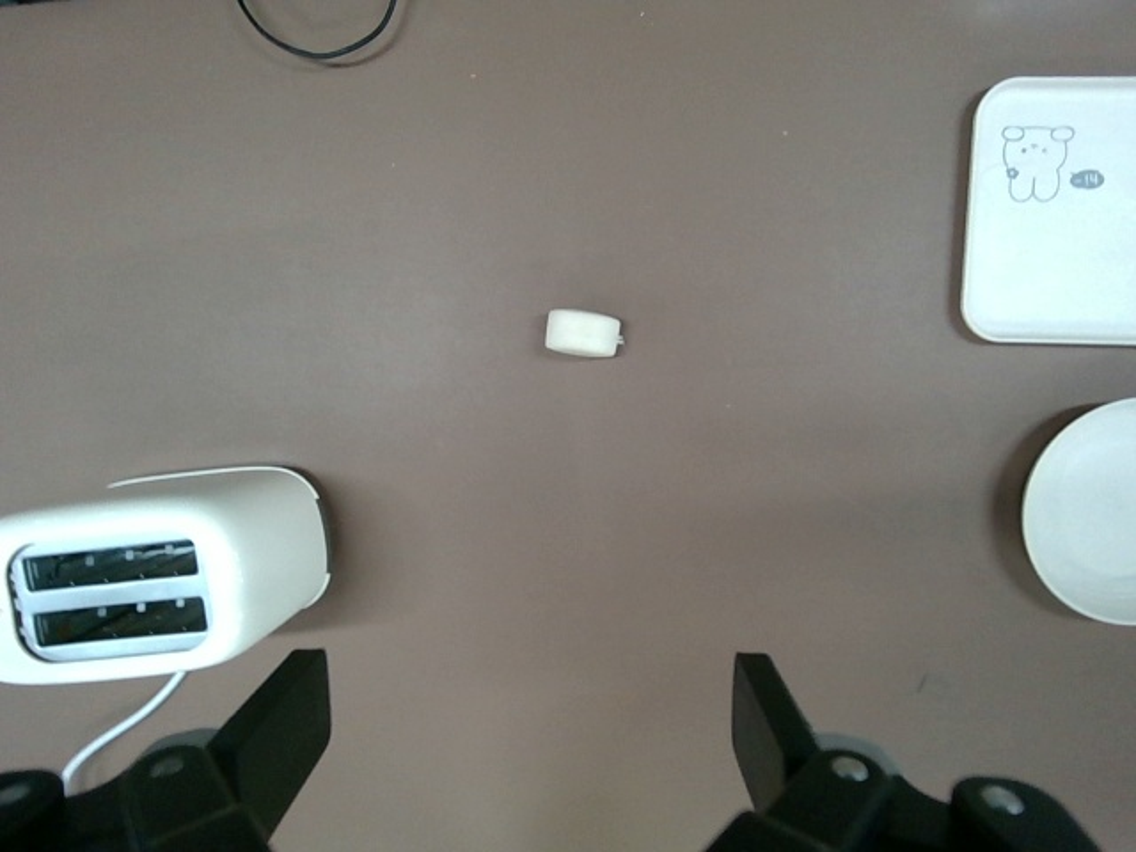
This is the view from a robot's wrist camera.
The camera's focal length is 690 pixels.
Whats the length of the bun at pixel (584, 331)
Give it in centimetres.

6.7

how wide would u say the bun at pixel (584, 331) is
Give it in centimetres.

3.9

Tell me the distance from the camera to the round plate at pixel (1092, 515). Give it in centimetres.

61.1

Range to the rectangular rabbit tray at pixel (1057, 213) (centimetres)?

58.9

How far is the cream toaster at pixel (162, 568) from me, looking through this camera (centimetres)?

51.5

